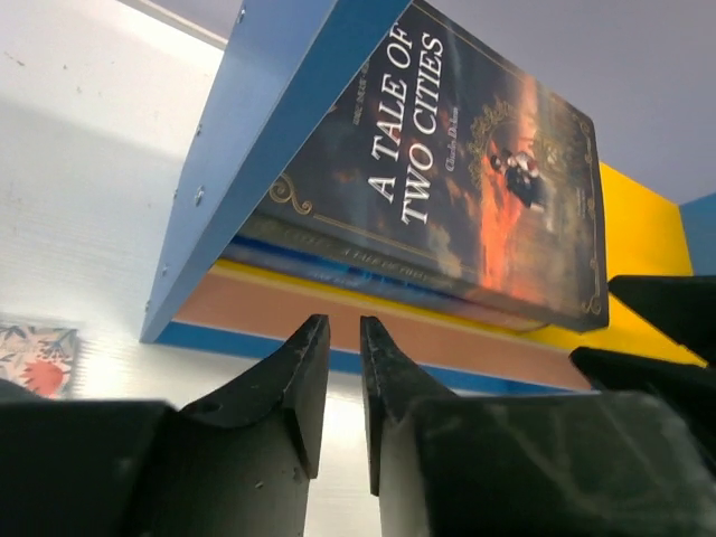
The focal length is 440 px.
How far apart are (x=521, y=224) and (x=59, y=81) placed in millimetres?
497

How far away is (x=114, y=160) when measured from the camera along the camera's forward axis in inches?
18.22

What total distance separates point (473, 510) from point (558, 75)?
25.33 inches

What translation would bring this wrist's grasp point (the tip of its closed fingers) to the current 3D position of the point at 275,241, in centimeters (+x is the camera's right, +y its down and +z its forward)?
(-2.8, -3.0, 2.4)

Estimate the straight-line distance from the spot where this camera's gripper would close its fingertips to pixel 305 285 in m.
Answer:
0.08

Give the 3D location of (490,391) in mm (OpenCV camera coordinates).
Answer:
(184, 165, 622)

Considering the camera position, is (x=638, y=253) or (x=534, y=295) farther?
(x=638, y=253)

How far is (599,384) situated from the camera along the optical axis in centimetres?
23.0

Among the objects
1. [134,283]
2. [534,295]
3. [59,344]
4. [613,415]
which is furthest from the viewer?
[134,283]

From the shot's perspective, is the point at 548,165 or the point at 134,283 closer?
the point at 548,165

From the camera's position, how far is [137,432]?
0.03 metres

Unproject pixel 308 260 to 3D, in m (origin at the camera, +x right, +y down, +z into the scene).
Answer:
(-0.025, -0.007, 0.204)

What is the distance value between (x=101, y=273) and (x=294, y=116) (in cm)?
40.6

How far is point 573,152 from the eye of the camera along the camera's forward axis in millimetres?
265

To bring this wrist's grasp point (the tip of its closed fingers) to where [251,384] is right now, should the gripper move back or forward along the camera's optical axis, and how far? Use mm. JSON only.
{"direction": "back", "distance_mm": 63}

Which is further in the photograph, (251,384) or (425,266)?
(425,266)

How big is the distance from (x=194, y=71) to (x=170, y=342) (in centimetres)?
34.0

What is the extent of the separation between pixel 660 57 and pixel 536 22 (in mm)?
163

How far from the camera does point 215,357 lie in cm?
45.9

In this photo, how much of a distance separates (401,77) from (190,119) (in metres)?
0.40

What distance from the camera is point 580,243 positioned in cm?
24.7

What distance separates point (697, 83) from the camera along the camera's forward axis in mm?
545

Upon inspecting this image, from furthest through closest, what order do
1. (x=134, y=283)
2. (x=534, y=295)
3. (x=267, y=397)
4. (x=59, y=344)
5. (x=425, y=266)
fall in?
(x=134, y=283) > (x=59, y=344) > (x=534, y=295) > (x=425, y=266) > (x=267, y=397)

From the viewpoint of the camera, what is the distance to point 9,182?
0.41 metres

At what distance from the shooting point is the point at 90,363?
1.314 ft

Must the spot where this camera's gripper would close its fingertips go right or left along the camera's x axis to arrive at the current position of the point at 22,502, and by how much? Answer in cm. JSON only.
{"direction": "left", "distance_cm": 1.7}

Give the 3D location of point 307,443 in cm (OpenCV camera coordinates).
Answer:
(-1.2, 3.6, 9.4)
